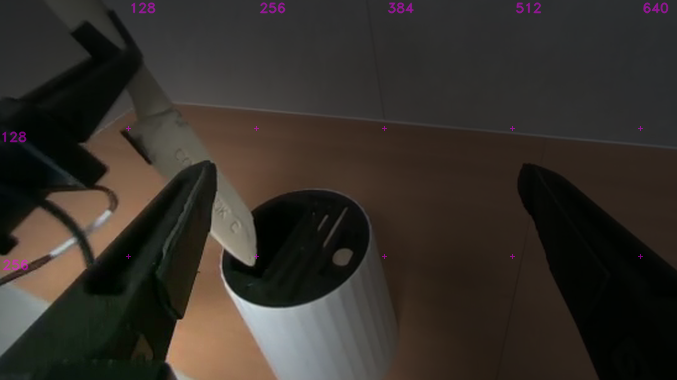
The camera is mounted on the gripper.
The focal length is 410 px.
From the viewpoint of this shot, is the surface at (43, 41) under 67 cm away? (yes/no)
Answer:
No.
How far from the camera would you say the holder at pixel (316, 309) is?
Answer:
I'd say 34.3 cm.
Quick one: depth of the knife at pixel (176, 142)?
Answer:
Somewhere near 32.5 cm.
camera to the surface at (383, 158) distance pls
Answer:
The camera is 77.3 cm from the surface at (383, 158).
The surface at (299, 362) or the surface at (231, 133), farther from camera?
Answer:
The surface at (231, 133), it's more distant.
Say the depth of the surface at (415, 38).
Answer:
Around 69.5 cm.
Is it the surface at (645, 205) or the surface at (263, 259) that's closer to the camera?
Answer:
The surface at (263, 259) is closer.
